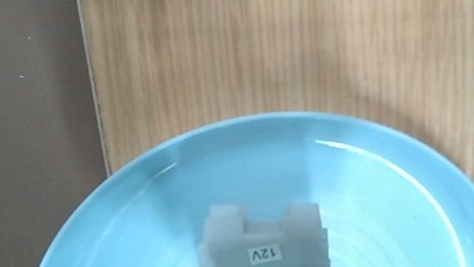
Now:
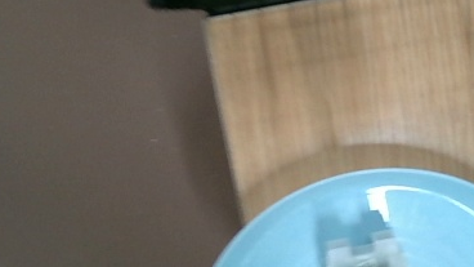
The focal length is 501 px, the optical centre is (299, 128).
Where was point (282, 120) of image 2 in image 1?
[169, 38]
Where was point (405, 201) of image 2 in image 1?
[330, 161]
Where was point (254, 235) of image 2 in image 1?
[117, 195]
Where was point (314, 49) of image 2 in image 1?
out of view
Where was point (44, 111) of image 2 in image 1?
out of view
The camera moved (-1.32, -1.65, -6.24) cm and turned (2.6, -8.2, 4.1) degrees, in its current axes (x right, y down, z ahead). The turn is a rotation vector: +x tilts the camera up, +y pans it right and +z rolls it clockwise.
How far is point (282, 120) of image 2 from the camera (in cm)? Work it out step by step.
Match in image 1: (169, 38)
Lens distortion: small
Corrected for the turn = (169, 38) rotated by (-2.6, 8.2, -4.1) degrees = (239, 70)
Parallax in y = 70 − 120 = -50 px
Pixels from centre = 70 − 128 = -58 px
Depth = (focal length × move down − pixels from centre × move ahead) / parallax = (501 × (-1.65) − (-58) × (-6.24)) / (-50) = (-826.65 − 361.92) / (-50) = -1188.57 / (-50) = 23.8 cm
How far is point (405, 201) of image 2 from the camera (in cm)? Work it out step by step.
Match in image 1: (330, 161)
Lens distortion: small
Corrected for the turn = (330, 161) rotated by (-2.6, 8.2, -4.1) degrees = (407, 180)
Parallax in y = 180 − 201 = -21 px
Pixels from centre = 180 − 128 = 52 px
Depth = (focal length × move down − pixels from centre × move ahead) / parallax = (501 × (-1.65) − 52 × (-6.24)) / (-21) = (-826.65 − (-324.48)) / (-21) = -502.17 / (-21) = 23.9 cm
